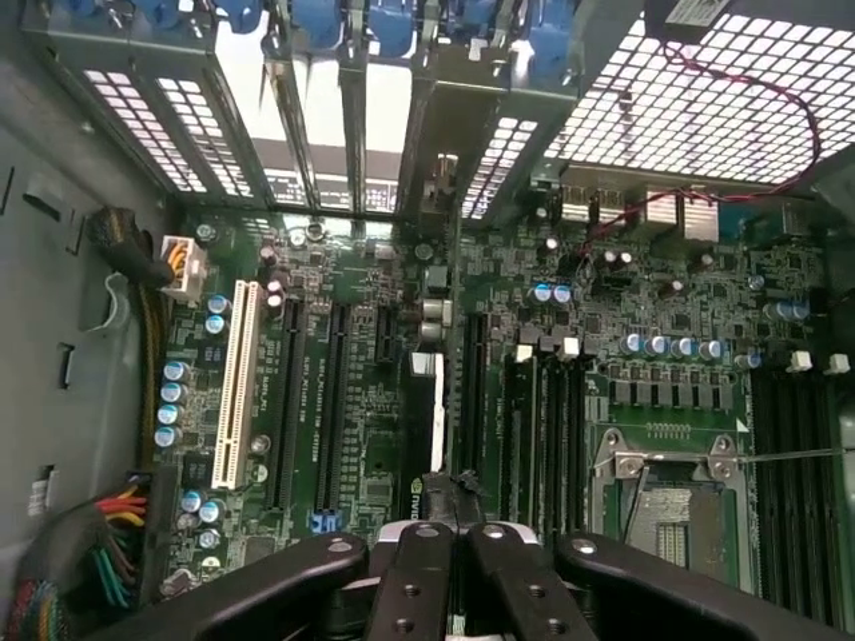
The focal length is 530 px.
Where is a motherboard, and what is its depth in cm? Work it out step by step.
Pixel: (352, 359)
Opposite edges: (162, 401), (754, 399)
Apparent size = √((754 − 162)² + (401 − 399)²) = 592 px
True size ≈ 27.3 cm
Depth = focal length × true size / apparent size = 530 × 27.3 / 592 = 24.4 cm
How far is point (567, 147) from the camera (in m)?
0.214
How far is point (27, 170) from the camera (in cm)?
14.4
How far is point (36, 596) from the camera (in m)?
0.145
